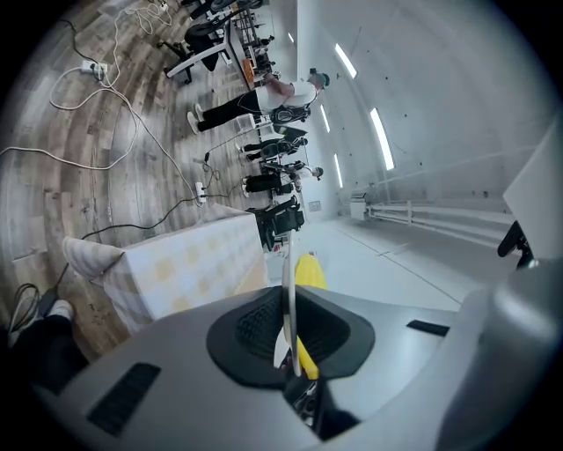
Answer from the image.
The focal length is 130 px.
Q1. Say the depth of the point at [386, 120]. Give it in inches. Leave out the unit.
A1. 84.8

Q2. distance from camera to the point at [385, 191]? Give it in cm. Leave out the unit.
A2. 289.4

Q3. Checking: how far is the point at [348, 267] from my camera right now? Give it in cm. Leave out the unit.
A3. 163.5

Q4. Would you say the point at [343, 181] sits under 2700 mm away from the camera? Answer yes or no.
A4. No

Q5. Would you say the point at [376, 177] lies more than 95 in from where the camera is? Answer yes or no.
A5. Yes

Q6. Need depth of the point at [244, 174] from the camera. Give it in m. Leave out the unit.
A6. 2.927

